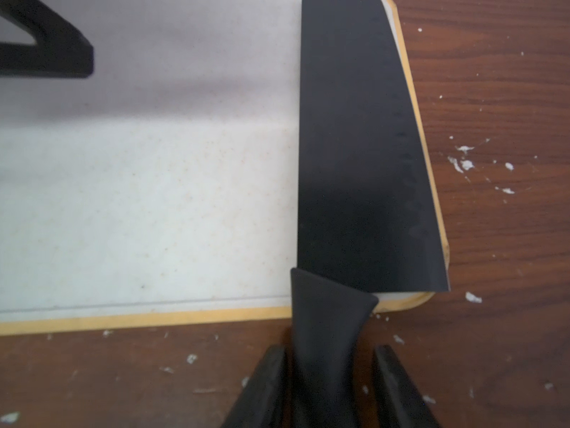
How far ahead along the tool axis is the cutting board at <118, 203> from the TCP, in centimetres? The cutting board at <118, 203>: 4.5 centimetres.
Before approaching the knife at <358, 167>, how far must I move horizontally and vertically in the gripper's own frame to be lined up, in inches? You'd move 0.8 inches right and 2.1 inches up.
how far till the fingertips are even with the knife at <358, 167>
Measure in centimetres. Around 6.1 centimetres to go.
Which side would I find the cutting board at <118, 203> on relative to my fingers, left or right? Left!
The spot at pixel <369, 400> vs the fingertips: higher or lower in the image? The spot at pixel <369, 400> is lower in the image.
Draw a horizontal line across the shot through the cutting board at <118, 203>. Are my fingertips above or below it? In the shot, the fingertips are below the cutting board at <118, 203>.
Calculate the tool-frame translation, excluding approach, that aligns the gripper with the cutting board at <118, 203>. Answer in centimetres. Go 10.1 centimetres left and 3.9 centimetres up.
